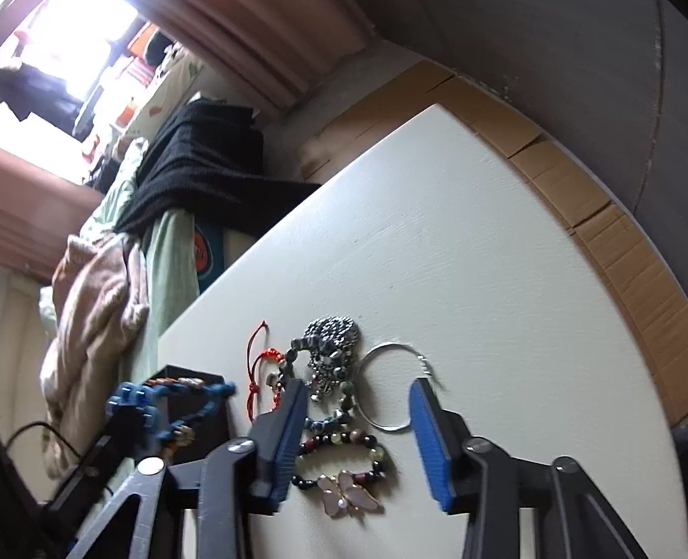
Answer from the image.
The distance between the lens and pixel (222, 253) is 673 millimeters.
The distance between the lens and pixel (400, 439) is 146 millimeters.
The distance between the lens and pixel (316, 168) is 1054 millimeters.
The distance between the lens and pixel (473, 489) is 59 millimeters.
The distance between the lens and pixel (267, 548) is 161 millimeters.
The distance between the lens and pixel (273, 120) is 1369 millimeters.
